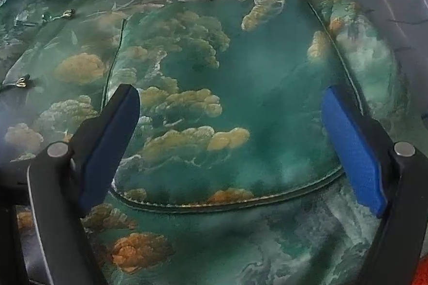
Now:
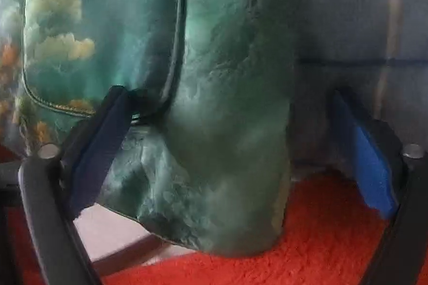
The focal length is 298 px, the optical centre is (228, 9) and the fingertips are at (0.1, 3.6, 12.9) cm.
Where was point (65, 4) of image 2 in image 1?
[192, 99]
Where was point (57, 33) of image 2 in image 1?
[184, 127]
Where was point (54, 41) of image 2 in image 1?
[181, 134]
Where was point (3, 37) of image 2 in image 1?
[52, 130]
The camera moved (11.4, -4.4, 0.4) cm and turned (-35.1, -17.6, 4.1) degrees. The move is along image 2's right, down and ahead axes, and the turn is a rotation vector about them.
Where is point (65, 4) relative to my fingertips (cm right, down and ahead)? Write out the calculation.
In image 1: (192, 99)
Lens distortion: too large to triangulate
Depth ≈ 13.9 cm
Right of the camera ≈ -8.5 cm
Down from the camera ≈ -0.3 cm
Offset = (right, down, depth) - fingertips = (-8.5, -0.3, 13.9) - (0.1, 3.6, 12.9) = (-8.6, -3.9, 1.0) cm
Is that point where the fingertips would close? no
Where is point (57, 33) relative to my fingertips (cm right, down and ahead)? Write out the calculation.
In image 1: (184, 127)
Lens distortion: too large to triangulate
Depth ≈ 13.6 cm
Right of the camera ≈ -8.9 cm
Down from the camera ≈ 1.3 cm
Offset = (right, down, depth) - fingertips = (-8.9, 1.3, 13.6) - (0.1, 3.6, 12.9) = (-9.0, -2.3, 0.7) cm
Is that point where the fingertips would close? no
